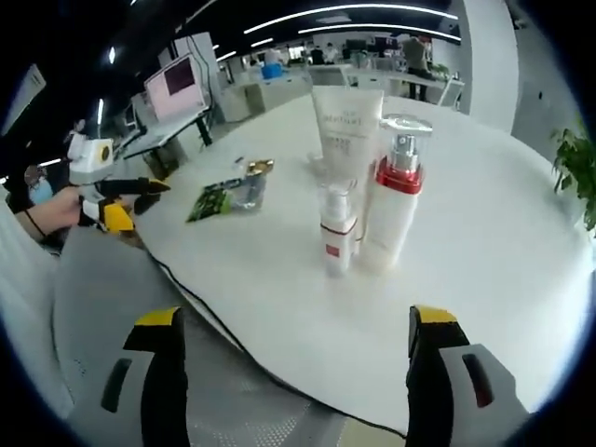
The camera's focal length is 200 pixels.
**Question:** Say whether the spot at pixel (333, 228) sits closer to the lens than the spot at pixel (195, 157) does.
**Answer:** yes

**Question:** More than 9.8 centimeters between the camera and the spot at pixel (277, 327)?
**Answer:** yes

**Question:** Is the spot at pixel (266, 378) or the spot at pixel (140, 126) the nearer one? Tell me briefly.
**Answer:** The spot at pixel (266, 378), I think.

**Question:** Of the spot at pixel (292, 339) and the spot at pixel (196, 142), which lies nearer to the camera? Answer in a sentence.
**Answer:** That's the spot at pixel (292, 339).

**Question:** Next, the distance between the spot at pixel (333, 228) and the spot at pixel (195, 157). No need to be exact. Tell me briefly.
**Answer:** Estimated: 62 centimeters.

